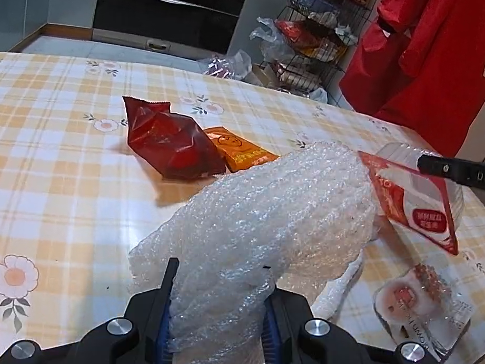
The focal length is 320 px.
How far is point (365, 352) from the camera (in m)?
0.07
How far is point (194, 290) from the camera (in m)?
0.10
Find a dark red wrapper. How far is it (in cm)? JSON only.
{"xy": [172, 144], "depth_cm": 32.6}
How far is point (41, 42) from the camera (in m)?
1.65
